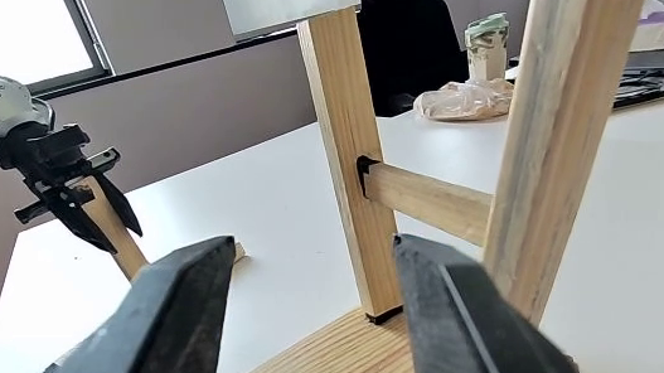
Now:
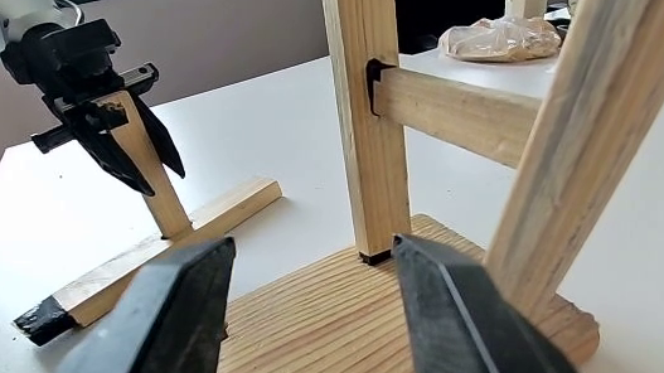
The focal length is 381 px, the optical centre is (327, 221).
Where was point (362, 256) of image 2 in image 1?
[368, 316]
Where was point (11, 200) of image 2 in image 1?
[29, 285]
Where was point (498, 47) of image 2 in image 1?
[467, 107]
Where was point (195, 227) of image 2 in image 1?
hidden
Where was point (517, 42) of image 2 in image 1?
[483, 102]
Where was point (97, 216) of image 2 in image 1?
[115, 295]
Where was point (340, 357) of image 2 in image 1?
out of view
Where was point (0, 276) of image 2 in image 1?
[28, 362]
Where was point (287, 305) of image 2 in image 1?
[306, 368]
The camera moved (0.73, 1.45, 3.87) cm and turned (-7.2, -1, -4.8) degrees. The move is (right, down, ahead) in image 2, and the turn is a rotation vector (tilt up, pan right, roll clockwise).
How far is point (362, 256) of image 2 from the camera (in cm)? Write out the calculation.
In image 1: (368, 316)
Lens distortion: small
Without the rotation = (368, 316) rotated by (7.2, 1, 4.8) degrees = (368, 270)
Shift in y = 270 - 256 = 14 px
Pixels from centre = 270 - 221 = 49 px
Depth = (focal length · move down - pixels from centre · move ahead) / shift = (381 · 1.45 - 49 · 3.87) / 14 = (552.45 - 189.63) / 14 = 362.82 / 14 = 25.9 cm
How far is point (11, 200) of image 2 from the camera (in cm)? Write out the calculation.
In image 1: (29, 285)
Lens distortion: small
Without the rotation = (29, 285) rotated by (7.2, 1, 4.8) degrees = (40, 212)
Shift in x = 40 - 11 = 29 px
Pixels from centre = 40 - 327 = -287 px
Depth = (focal length · move right - pixels from centre · move ahead) / shift = (381 · 0.73 - (-287) · 3.87) / 29 = (278.13 - (-1110.69)) / 29 = 1388.82 / 29 = 47.9 cm
